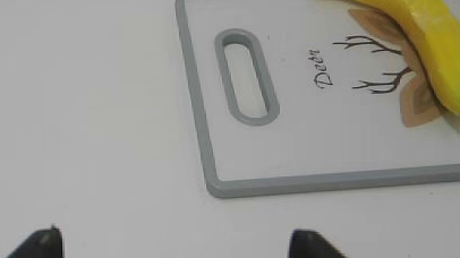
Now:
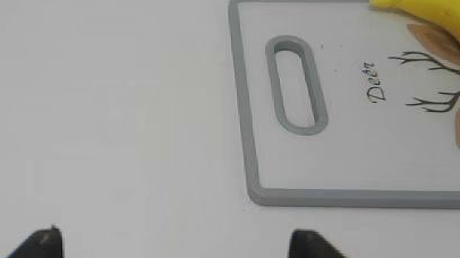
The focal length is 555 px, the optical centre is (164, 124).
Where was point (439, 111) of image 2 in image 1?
[384, 91]
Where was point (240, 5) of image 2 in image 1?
[186, 1]
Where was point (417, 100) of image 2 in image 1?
[362, 82]
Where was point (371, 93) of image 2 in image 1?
[318, 79]
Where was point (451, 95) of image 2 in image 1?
[394, 75]
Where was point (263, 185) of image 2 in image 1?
[221, 178]
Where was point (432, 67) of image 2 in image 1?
[374, 49]
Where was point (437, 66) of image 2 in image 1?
[380, 48]
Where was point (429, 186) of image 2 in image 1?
[380, 165]
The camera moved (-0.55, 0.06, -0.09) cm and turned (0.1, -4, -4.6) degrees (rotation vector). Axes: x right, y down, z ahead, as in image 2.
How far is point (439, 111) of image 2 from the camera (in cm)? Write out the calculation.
Match in image 1: (384, 91)
Lens distortion: small
With the camera's turn undone = (384, 91) rotated by (-0.1, 4, 4.6) degrees = (432, 111)
Parallax in x = 432 − 439 = -7 px, too small to triangulate
Depth by eye ≈ 44.2 cm
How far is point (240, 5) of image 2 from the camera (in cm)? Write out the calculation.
Match in image 1: (186, 1)
Lens distortion: small
With the camera's turn undone = (186, 1) rotated by (-0.1, 4, 4.6) degrees = (235, 5)
Parallax in x = 235 − 240 = -5 px, too small to triangulate
Depth by eye ≈ 52.7 cm
